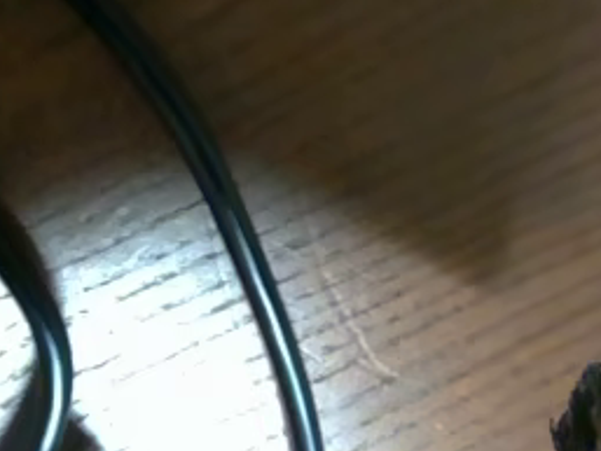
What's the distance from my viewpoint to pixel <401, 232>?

4.3 in

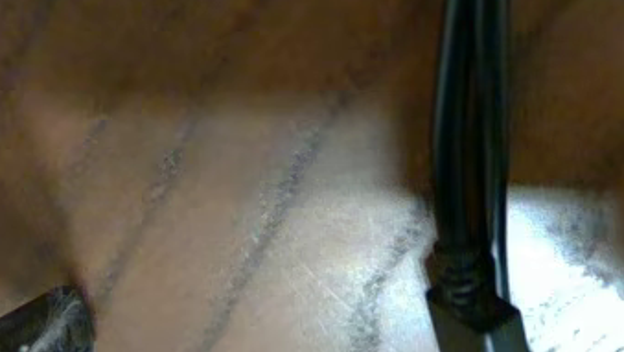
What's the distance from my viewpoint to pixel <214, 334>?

4.1 in

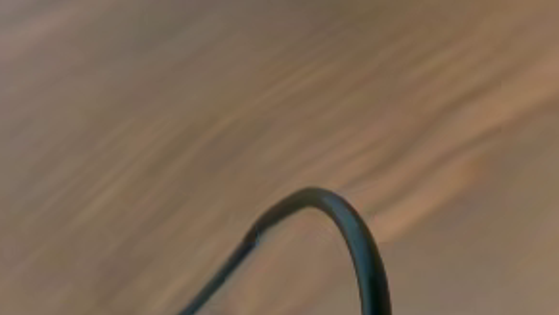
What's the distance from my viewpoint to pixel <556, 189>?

15.0 in

